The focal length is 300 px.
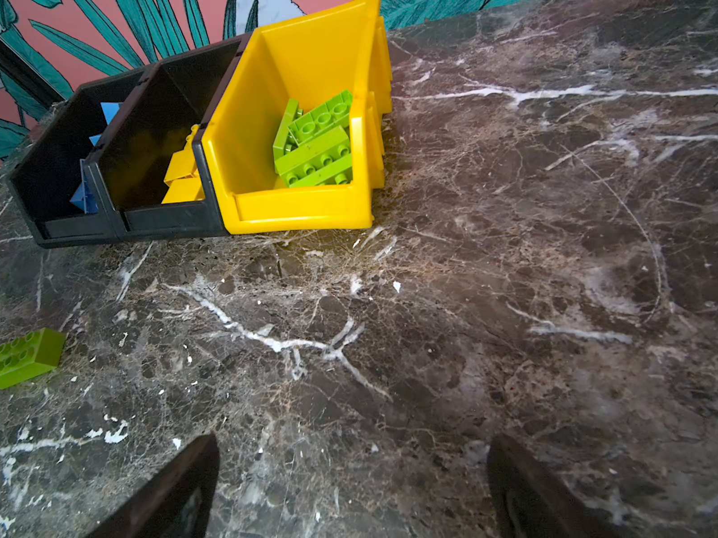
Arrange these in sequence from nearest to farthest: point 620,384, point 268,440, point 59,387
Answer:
point 620,384
point 268,440
point 59,387

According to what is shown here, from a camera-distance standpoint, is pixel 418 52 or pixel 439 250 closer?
pixel 439 250

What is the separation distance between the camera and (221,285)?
0.257m

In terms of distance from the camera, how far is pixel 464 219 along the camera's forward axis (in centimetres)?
22.5

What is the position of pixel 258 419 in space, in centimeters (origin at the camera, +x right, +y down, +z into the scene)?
(-6.6, 9.3, 19.4)

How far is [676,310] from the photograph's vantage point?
0.540 ft

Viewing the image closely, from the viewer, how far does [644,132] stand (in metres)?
0.220

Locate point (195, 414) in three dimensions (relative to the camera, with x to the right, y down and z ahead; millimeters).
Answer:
(-116, 96, 207)

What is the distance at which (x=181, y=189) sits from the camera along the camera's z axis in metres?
0.277

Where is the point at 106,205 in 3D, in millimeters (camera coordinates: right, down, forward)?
(-224, -53, 262)

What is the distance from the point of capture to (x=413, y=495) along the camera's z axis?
0.508ft

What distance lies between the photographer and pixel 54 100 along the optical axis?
2.036 feet

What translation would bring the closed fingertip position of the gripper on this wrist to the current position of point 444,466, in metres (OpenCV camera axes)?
(0.049, 0.044, 0.065)

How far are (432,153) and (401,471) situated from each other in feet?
0.735

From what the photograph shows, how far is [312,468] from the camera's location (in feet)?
0.566

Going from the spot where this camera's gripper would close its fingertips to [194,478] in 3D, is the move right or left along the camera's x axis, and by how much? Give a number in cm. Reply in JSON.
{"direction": "left", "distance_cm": 4.1}

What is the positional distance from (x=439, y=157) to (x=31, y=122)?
2.752ft

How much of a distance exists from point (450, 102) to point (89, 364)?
39.1 centimetres

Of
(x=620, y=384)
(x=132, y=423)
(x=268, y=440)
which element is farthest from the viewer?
(x=132, y=423)

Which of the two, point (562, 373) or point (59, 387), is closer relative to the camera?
point (562, 373)

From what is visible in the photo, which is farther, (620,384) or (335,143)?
(335,143)

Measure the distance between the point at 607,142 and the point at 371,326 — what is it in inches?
8.29

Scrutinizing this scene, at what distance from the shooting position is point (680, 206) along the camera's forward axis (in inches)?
7.48

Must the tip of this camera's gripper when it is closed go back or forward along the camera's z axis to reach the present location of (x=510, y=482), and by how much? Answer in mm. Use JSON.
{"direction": "back", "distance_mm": 17}

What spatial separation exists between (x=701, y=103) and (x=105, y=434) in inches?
19.04

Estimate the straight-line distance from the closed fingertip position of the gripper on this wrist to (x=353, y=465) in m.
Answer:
0.091

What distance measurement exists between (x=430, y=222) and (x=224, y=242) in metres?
0.187
